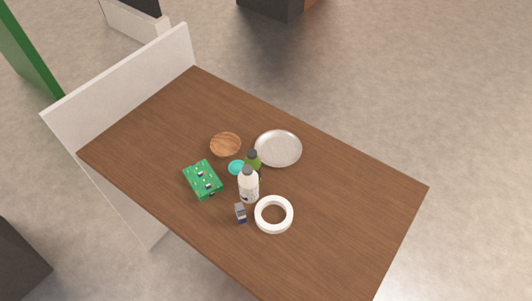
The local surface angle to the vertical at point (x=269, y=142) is 89°.
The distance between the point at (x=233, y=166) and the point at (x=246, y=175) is 18.2 cm.
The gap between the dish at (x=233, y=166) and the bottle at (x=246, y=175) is 4.5 cm.
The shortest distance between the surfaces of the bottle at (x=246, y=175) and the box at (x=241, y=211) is 3.8 cm.
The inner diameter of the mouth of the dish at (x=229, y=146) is 9.6 cm.
